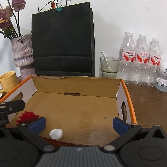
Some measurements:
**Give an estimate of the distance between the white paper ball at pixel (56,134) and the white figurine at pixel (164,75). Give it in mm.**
Somewhere around 479 mm.

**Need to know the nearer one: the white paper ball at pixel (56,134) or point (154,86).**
The white paper ball at pixel (56,134), it seems.

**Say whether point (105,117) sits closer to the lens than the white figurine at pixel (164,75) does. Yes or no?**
yes

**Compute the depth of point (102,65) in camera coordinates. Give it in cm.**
Maybe 41.2 cm.

